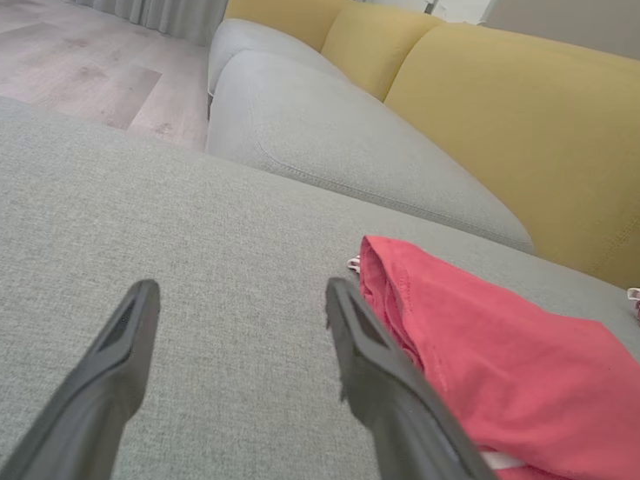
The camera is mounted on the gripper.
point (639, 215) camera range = 0.76 m.
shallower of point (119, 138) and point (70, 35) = Point (119, 138).
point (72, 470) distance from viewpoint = 0.05 m.
